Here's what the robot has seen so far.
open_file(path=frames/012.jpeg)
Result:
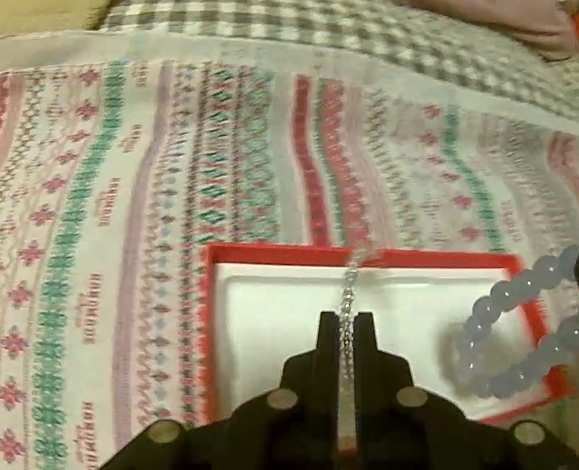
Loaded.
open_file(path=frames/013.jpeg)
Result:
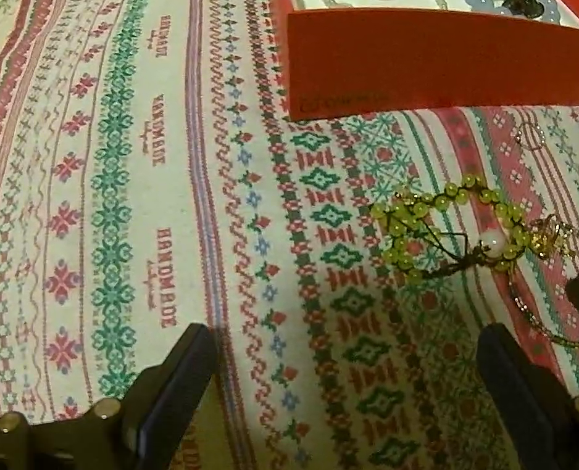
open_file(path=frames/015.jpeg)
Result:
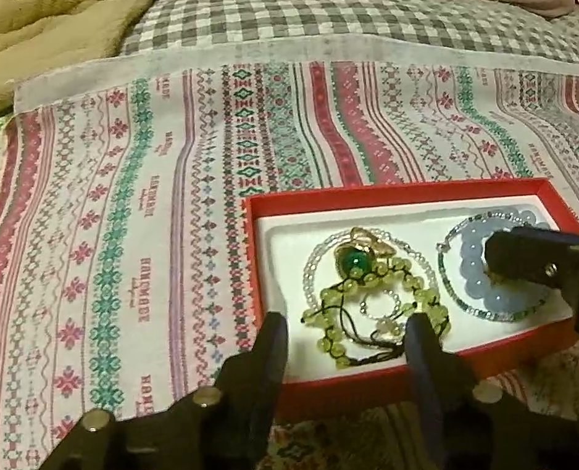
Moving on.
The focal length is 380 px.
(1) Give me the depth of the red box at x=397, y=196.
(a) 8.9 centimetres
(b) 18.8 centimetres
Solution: b
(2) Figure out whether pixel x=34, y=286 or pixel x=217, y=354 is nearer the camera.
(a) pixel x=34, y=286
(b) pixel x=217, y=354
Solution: b
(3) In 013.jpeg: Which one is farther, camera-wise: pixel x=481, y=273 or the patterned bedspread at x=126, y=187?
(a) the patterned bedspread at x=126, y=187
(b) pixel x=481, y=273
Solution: a
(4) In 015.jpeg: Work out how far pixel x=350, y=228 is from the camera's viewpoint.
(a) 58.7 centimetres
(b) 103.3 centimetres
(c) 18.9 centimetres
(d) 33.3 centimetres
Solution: c
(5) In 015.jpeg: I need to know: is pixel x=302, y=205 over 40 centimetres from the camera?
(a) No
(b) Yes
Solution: a
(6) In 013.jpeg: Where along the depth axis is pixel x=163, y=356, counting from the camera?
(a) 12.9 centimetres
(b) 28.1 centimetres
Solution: a
